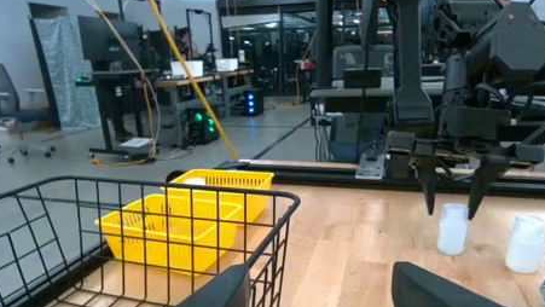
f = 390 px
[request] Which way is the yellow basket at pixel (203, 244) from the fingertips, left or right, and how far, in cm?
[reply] 10.9 cm to the left, approximately.
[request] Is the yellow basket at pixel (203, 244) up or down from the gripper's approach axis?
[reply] In gripper coordinates, the vertical direction toward the yellow basket at pixel (203, 244) is down.
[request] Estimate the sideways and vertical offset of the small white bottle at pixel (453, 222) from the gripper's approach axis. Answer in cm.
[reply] You'd move 20.2 cm to the right and 13.4 cm down.
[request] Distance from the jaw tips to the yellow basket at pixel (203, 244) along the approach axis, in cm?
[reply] Looks like 32.5 cm.
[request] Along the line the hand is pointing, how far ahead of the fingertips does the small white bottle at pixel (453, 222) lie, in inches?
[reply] About 14.4 in along the axis.
